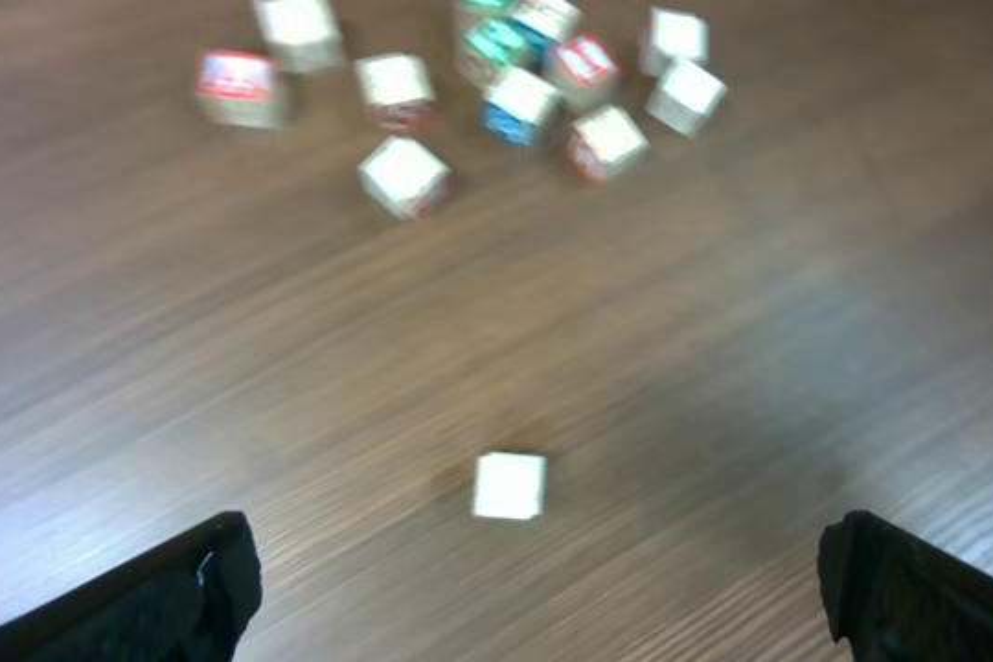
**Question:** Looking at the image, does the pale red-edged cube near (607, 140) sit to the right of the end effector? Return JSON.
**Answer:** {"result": true}

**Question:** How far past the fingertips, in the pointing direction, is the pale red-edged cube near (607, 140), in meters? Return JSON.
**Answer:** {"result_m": 0.306}

